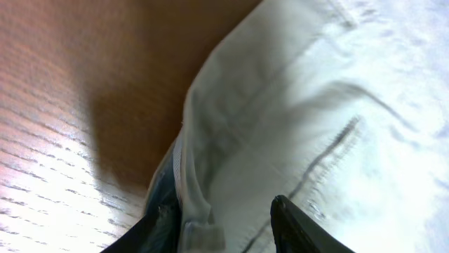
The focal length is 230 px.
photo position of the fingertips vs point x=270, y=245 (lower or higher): higher
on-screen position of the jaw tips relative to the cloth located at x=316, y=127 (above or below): below
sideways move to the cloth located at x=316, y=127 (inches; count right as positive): 2.5
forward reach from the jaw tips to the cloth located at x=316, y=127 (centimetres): 7.4
